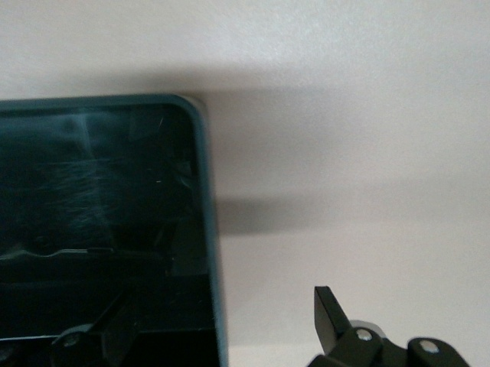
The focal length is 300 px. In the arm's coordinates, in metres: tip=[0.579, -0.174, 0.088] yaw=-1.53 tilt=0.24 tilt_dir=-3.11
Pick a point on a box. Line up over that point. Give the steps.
Box: pixel (205, 230)
Spot straight below the gripper: (232, 218)
Error right in the picture ~ -0.022 m
Error up in the picture ~ -0.007 m
Picture right, in the arm's axes = (cos(yaw), sin(yaw)) = (cos(-1.53), sin(-1.53)) = (0.041, -0.999)
Picture up, in the arm's axes = (-sin(yaw), cos(yaw)) = (0.999, 0.041)
Move = error right * picture right + error up * picture up = -0.022 * (0.041, -0.999) + (-0.007) * (0.999, 0.041) = (-0.008, 0.022) m
Target = tip + move = (0.579, -0.174) + (-0.008, 0.022) = (0.571, -0.152) m
Distance to move = sqrt((-0.008)**2 + 0.022**2) = 0.023 m
Lined up already (within 0.02 m)? 0.023 >= 0.02, so no
